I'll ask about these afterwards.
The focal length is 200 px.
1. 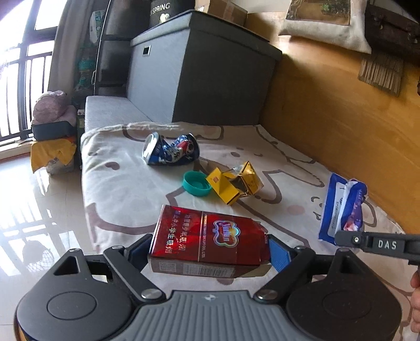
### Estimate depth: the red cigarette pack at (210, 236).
12.3cm

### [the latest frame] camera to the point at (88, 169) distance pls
29.1cm

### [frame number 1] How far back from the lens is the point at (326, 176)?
48.2cm

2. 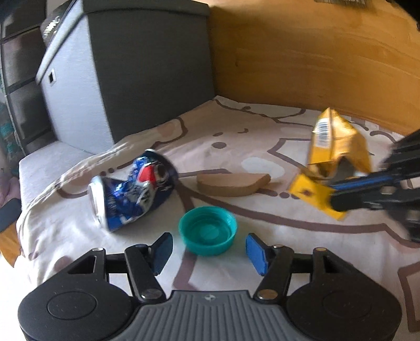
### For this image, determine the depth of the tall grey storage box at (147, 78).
33.3cm

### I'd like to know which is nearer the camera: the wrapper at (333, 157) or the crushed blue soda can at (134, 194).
The wrapper

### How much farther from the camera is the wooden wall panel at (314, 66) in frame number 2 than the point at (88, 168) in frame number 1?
5.2cm

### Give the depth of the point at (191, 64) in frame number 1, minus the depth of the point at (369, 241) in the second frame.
28.8cm

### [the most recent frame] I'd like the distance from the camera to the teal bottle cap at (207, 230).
17.2cm

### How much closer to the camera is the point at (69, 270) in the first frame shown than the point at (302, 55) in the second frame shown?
27.5cm

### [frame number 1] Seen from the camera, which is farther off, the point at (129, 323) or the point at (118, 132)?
The point at (118, 132)

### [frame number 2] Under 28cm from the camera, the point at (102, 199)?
Yes

